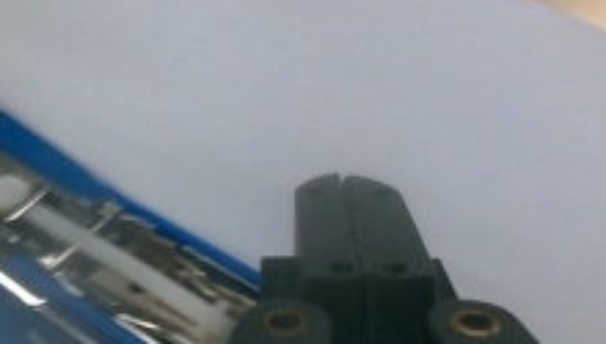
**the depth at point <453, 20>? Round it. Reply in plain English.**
Maybe 10 inches.

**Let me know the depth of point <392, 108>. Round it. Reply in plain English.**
8 inches from the camera.

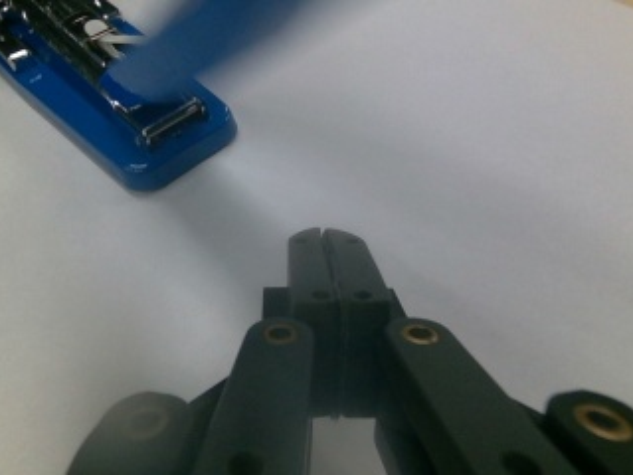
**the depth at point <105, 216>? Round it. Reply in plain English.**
Maybe 6 inches.

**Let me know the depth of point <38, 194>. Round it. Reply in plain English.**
6 inches from the camera.

